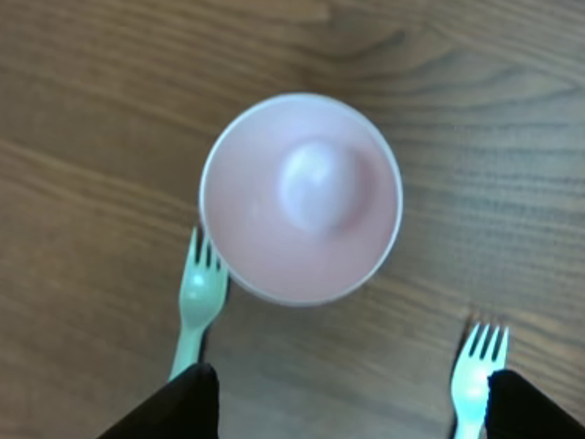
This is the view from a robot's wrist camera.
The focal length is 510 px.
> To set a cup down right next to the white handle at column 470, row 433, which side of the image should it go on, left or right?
Right.
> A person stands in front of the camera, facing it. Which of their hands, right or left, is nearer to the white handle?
Left.
